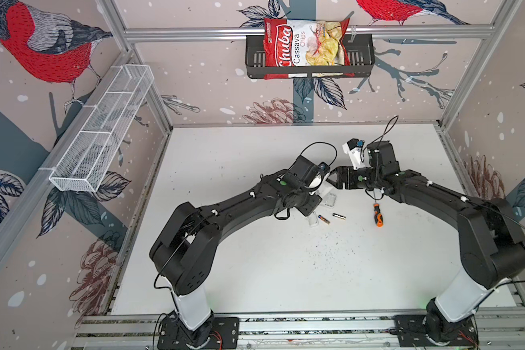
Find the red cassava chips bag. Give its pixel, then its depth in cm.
(288, 42), 88.5 cm
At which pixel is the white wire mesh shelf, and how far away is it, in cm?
(84, 164), 71.8 cm
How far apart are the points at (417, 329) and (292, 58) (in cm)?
81.9
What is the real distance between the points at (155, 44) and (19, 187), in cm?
60.4
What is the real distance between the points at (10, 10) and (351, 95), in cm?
101.3
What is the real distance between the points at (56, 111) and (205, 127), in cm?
57.2
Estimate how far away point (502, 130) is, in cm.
93.0
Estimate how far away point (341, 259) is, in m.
0.874
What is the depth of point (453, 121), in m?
1.224
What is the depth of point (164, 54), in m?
1.016
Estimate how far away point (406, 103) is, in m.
1.210
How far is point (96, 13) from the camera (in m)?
0.852
